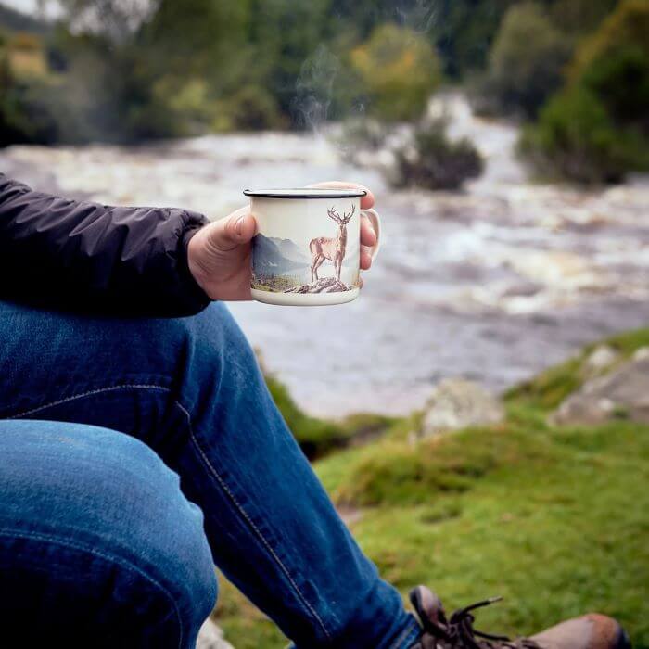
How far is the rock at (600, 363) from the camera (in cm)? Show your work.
Edge pixels: (583, 374), (613, 348)
Actual span ≈ 12.5 cm
Apparent span = √((613 - 583)² + (374 - 348)²) = 40 px
Focal length ≈ 840 px
Distance = focal length × actual span / apparent span = 840 × 12.5 / 40 = 262.5 cm
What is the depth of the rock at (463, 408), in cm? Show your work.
Edge pixels: (421, 420), (503, 406)
Actual span ≈ 19.9 cm
Apparent span = √((503 - 421)² + (420 - 406)²) = 83 px
Distance = focal length × actual span / apparent span = 840 × 19.9 / 83 = 201.4 cm
